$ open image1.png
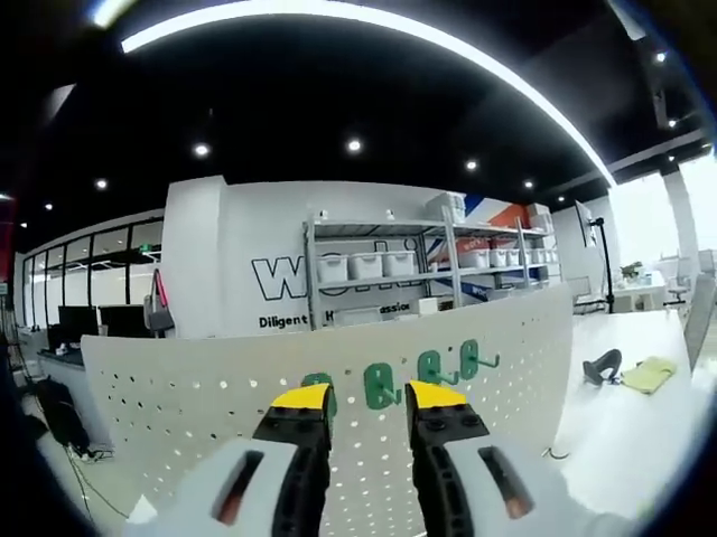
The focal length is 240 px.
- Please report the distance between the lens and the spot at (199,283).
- 193.1 centimetres
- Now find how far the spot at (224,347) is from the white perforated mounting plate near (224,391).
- 3.9 centimetres
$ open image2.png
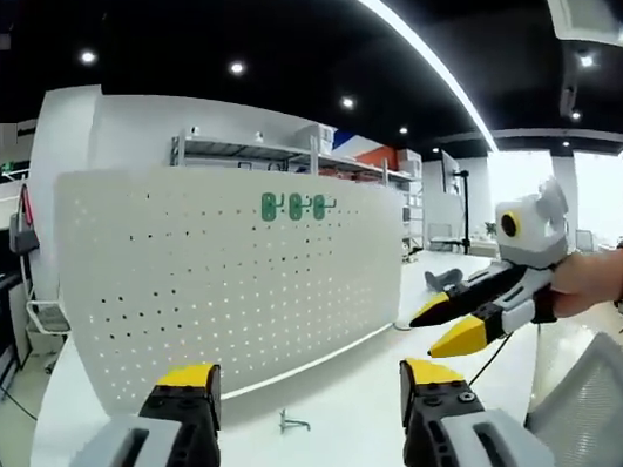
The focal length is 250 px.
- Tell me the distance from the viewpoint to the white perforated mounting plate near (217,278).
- 33.1 centimetres
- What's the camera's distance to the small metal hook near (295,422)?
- 28.7 centimetres
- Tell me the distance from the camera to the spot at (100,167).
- 178.2 centimetres
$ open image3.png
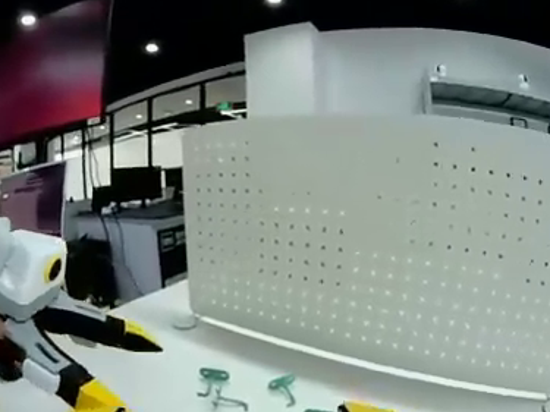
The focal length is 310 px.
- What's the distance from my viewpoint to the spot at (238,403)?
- 33.4 centimetres
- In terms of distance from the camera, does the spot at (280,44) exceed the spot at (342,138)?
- yes
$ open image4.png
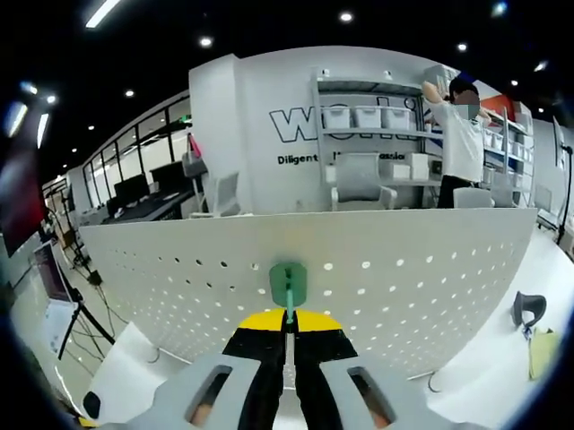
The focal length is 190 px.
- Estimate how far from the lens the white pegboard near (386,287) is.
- 12.4 centimetres
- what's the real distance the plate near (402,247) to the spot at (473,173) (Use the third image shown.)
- 14.1 centimetres
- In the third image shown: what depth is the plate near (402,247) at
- 39.3 centimetres
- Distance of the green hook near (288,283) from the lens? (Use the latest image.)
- 12.6 centimetres
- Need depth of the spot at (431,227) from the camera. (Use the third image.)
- 37.3 centimetres
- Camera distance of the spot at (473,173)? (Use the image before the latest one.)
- 34.2 centimetres
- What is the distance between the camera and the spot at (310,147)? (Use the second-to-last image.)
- 44.4 centimetres
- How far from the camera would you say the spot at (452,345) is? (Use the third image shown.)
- 36.0 centimetres
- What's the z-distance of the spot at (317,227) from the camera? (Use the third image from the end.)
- 44.4 centimetres
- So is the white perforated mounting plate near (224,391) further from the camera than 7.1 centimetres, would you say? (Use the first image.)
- yes
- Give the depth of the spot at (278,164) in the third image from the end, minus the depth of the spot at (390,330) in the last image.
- 310.3 centimetres
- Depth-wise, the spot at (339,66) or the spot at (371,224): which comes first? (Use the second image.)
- the spot at (371,224)
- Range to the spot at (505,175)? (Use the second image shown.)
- 418.6 centimetres
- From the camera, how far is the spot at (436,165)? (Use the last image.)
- 197.0 centimetres
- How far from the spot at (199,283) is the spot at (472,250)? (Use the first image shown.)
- 315.7 centimetres
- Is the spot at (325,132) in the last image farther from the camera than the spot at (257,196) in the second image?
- yes
